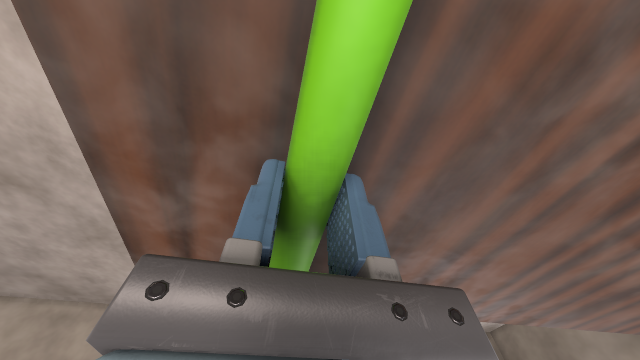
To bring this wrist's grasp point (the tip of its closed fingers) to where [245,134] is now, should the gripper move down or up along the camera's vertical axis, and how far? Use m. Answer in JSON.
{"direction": "up", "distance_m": 0.032}

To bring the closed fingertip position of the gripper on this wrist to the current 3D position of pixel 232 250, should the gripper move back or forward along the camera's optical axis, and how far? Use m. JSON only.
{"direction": "back", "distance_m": 0.060}

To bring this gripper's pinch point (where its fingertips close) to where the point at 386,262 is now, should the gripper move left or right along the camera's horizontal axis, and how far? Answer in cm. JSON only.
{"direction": "right", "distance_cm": 3.0}

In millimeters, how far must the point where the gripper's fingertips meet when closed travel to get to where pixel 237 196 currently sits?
52

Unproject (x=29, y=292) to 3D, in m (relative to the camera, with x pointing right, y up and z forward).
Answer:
(-1.672, -0.648, 1.324)

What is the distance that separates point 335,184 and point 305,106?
0.038m

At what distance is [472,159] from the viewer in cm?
13.7

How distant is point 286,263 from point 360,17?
12.7 cm

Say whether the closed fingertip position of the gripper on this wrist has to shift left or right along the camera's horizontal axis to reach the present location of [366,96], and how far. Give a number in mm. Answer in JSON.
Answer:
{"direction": "right", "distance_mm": 23}

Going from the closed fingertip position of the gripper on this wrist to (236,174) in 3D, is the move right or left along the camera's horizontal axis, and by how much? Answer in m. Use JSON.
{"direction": "left", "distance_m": 0.044}

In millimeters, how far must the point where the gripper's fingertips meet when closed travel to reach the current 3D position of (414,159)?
66

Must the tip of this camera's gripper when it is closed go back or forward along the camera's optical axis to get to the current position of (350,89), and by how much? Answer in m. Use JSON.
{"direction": "back", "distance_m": 0.053}

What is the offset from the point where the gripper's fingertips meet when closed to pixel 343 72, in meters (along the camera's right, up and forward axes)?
(0.015, 0.042, -0.056)

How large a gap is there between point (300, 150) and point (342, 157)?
1.8 centimetres

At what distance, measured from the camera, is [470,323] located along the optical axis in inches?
2.57

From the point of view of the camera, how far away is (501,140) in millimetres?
129

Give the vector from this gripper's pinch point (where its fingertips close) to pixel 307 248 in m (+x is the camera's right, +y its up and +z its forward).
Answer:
(0.000, -0.032, 0.001)

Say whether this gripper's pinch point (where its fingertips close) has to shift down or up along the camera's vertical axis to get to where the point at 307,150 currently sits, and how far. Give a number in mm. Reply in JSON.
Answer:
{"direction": "up", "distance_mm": 19}

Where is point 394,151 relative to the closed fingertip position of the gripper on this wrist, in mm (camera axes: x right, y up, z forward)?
(50, 24, 1)

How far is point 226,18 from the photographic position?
9.1cm
